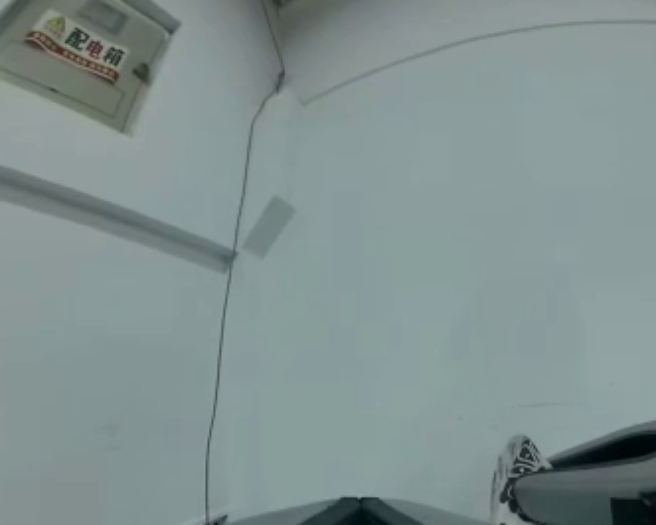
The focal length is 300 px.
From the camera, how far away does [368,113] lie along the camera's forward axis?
1015 millimetres

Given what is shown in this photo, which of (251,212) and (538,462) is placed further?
(251,212)

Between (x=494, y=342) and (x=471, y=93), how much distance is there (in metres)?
0.740

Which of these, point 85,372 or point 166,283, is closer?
point 85,372

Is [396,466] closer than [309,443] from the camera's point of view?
Yes

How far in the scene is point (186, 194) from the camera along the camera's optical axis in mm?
830

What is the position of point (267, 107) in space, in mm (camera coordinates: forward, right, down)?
(1176, -235, -613)

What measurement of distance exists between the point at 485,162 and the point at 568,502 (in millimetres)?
815

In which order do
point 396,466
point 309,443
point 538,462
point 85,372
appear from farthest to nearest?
point 309,443 > point 396,466 > point 85,372 > point 538,462

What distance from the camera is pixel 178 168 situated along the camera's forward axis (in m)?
0.827

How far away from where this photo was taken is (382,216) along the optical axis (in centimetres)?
84.9

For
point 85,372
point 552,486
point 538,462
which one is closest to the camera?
point 552,486

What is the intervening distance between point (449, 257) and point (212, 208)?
680mm

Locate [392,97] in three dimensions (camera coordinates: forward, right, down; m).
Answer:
(0.988, 0.201, -0.562)

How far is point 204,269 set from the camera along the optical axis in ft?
2.918

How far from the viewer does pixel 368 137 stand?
3.203 ft

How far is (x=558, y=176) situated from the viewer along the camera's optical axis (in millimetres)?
633

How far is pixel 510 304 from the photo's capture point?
595mm

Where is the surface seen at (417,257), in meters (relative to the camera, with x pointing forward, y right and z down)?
(0.751, 0.227, -0.018)

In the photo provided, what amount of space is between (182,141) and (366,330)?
0.759 meters

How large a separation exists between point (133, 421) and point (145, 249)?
42.8 centimetres

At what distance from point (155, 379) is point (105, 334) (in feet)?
0.540

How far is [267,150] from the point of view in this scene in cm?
106.8
